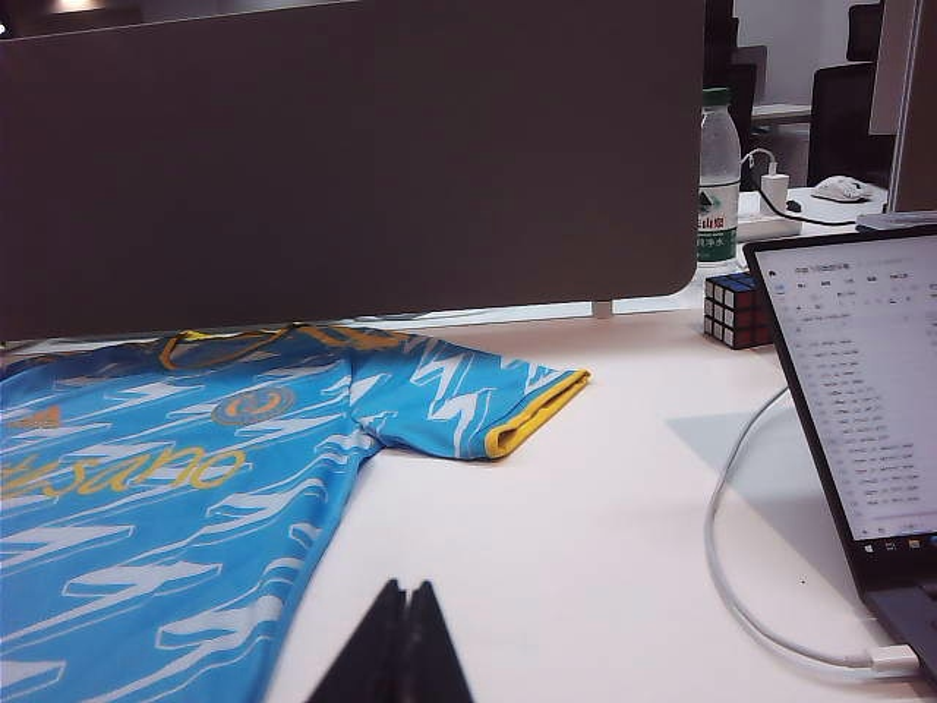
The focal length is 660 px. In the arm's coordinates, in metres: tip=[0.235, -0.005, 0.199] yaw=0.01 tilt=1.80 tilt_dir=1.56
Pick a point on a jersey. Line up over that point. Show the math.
Jersey: at (163, 497)
Where the gripper would land: below the picture
Error right in the picture ≈ -0.237 m
Error up in the picture ≈ 0.341 m
Picture right, in the arm's axes = (cos(yaw), sin(yaw)) = (cos(0.01), sin(0.01)) = (1.000, 0.010)
Picture up, in the arm's axes = (-sin(yaw), cos(yaw)) = (-0.010, 1.000)
Move = error right * picture right + error up * picture up = -0.237 * (1.000, 0.010) + 0.341 * (-0.010, 1.000) = (-0.240, 0.339) m
New position = tip + move = (0.235, -0.005) + (-0.240, 0.339) = (-0.005, 0.334) m
Length of the move = sqrt((-0.240)^2 + 0.339^2) = 0.415 m
Already lined up (within 0.02 m)? 0.415 >= 0.02, so no
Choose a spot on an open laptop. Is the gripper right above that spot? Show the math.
Open laptop: at (865, 397)
Where the gripper would land: below the picture
Error right in the picture ≈ 0.212 m
Error up in the picture ≈ 0.265 m
Picture right, in the arm's axes = (cos(yaw), sin(yaw)) = (cos(0.01), sin(0.01)) = (1.000, 0.010)
Picture up, in the arm's axes = (-sin(yaw), cos(yaw)) = (-0.010, 1.000)
Move = error right * picture right + error up * picture up = 0.212 * (1.000, 0.010) + 0.265 * (-0.010, 1.000) = (0.209, 0.267) m
New position = tip + move = (0.235, -0.005) + (0.209, 0.267) = (0.444, 0.262) m
Length of the move = sqrt(0.209^2 + 0.267^2) = 0.339 m
Lined up (within 0.02 m)? 0.339 >= 0.02, so no
